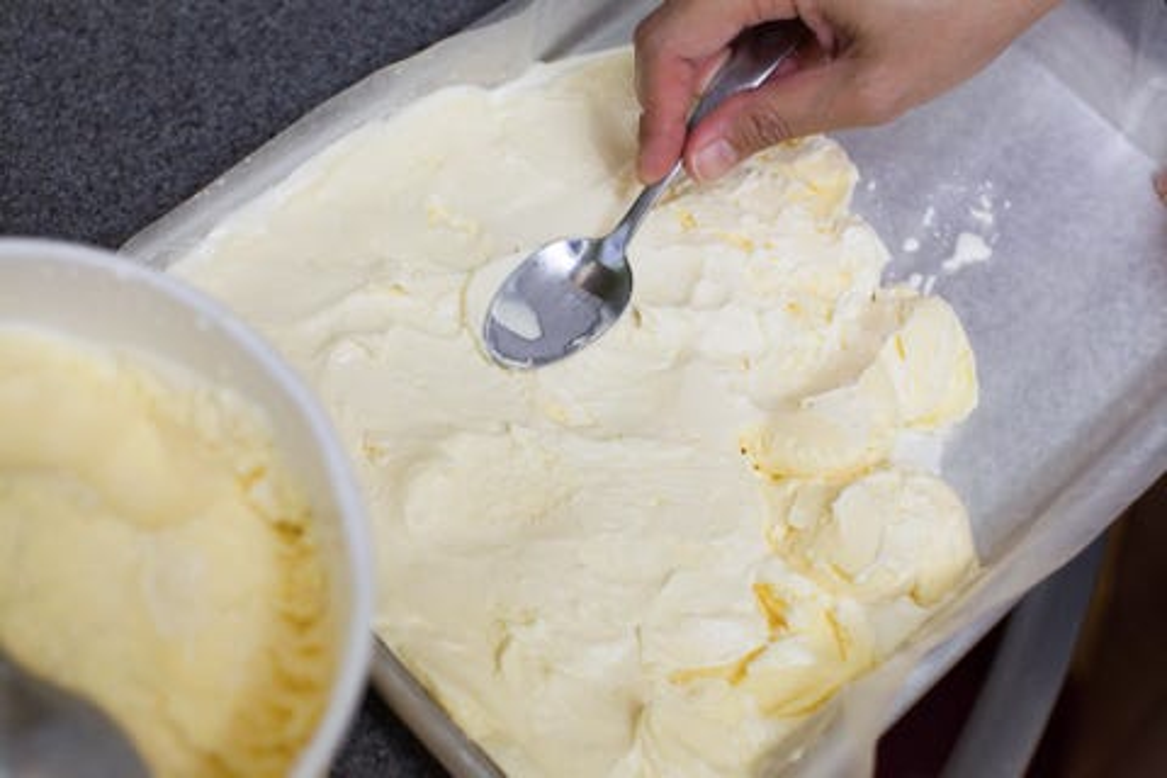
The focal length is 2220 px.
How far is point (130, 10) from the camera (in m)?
0.714
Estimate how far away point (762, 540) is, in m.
0.615
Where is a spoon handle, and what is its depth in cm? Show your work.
Location: (723, 86)
Opposite edges: (601, 261), (786, 20)
Apparent size = sqrt((786 - 601)^2 + (261 - 20)^2) = 304 px
True size: about 9.0 cm
Distance from the camera = focal length * true size / apparent size = 2220 * 9.0 / 304 = 65.7 cm
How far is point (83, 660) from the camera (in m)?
0.443
